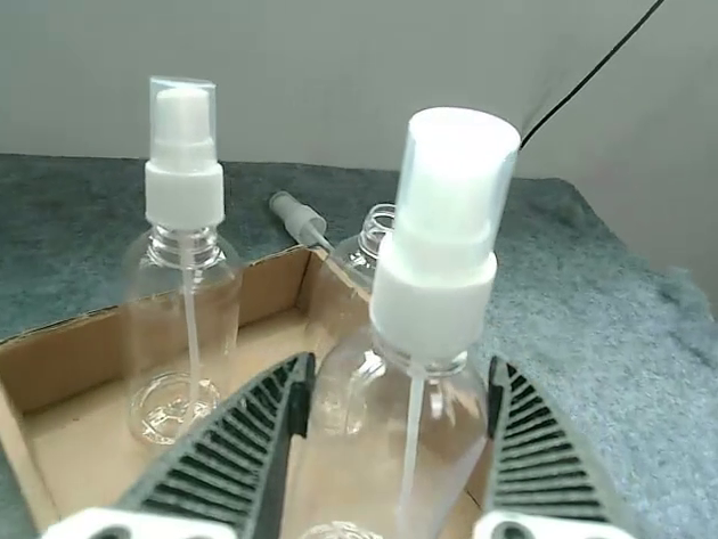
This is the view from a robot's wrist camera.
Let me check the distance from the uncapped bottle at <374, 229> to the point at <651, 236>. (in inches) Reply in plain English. Straight-line distance, the uncapped bottle at <374, 229> to the point at <651, 236>: 23.4 inches.
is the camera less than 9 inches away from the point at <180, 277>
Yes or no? yes
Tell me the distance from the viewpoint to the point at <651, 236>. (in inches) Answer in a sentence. The depth at the point at <651, 236> is 25.6 inches.
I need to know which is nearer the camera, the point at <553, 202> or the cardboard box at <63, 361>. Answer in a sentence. For the point at <553, 202> versus the cardboard box at <63, 361>, closer to the camera is the cardboard box at <63, 361>.
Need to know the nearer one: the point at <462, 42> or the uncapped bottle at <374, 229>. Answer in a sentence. Of the point at <462, 42> and the uncapped bottle at <374, 229>, nearest the camera position is the uncapped bottle at <374, 229>.
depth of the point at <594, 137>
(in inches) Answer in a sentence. The distance from the camera to the point at <594, 137> is 19.8 inches.
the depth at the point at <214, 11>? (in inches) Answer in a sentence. Relative to the camera, the point at <214, 11> sits at a depth of 12.9 inches.
